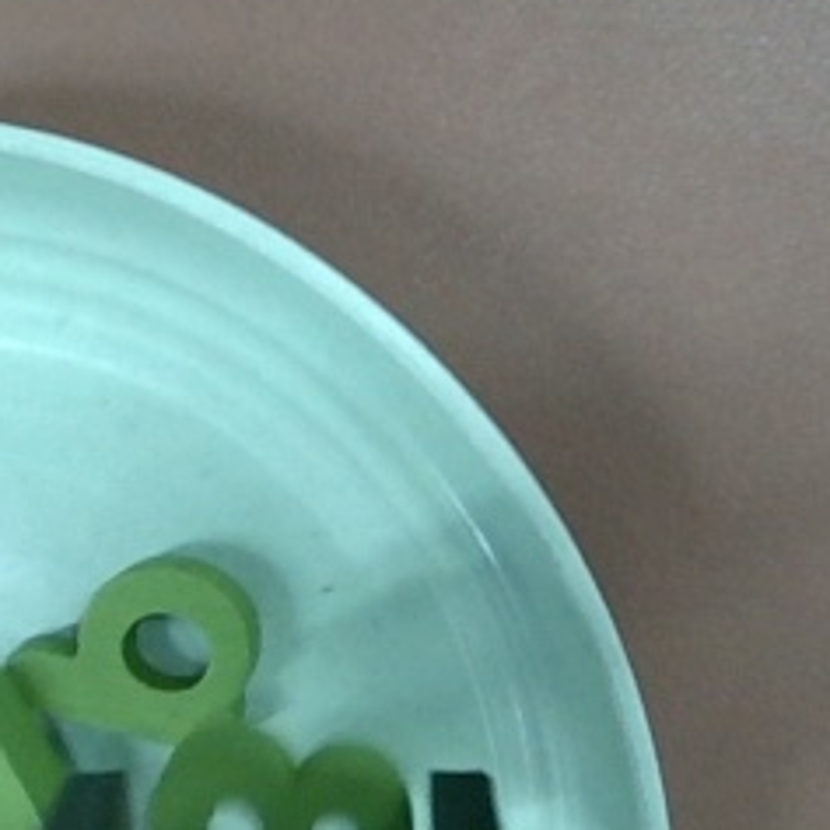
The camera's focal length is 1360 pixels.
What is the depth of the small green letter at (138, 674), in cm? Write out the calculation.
Actual size ≈ 2.8 cm
Endpoints: (80, 719), (244, 593)
Size in the image = sqrt((244 - 80)^2 + (719 - 593)^2) = 207 px
Depth = focal length * actual size / size in the image = 1360 * 2.8 / 207 = 18.4 cm
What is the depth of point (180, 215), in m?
0.165
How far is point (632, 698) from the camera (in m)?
0.159
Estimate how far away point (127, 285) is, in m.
0.180
